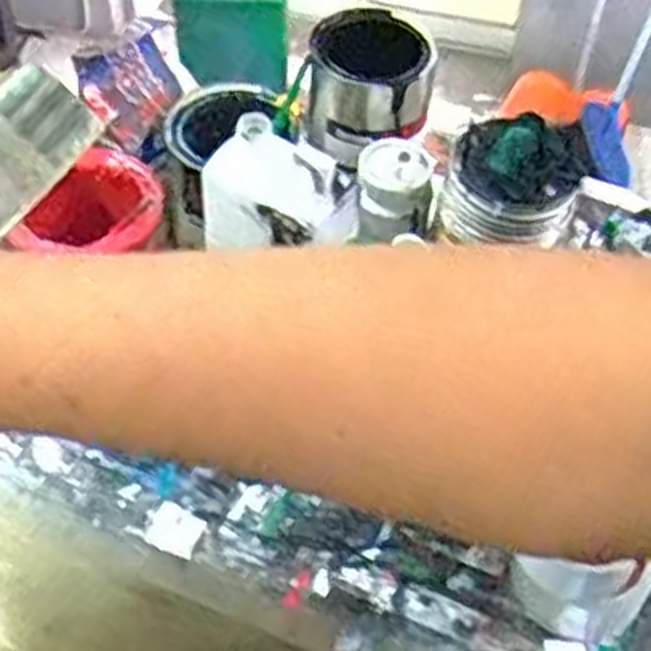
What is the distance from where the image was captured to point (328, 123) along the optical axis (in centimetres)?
86.5

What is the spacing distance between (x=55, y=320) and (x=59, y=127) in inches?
5.21

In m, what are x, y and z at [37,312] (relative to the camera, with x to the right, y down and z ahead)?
(-0.079, -0.005, 0.289)

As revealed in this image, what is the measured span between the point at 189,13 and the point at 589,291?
0.60 meters

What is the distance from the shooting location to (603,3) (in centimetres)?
212.6

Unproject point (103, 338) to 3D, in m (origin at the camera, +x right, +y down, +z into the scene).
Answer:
(-0.060, 0.002, 0.286)

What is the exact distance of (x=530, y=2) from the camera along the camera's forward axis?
2292 mm

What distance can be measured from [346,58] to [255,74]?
0.08m

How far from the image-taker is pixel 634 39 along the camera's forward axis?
219.7cm

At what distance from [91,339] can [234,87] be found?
21.82 inches

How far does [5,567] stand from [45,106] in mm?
429

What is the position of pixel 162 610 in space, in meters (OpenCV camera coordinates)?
(-0.107, 0.186, 0.725)

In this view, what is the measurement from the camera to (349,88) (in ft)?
2.75

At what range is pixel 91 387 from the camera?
0.940ft

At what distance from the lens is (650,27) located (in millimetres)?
2163

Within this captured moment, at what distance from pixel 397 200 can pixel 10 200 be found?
478mm

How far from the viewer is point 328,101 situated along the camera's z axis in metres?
0.86

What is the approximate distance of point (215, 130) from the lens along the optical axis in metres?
0.80
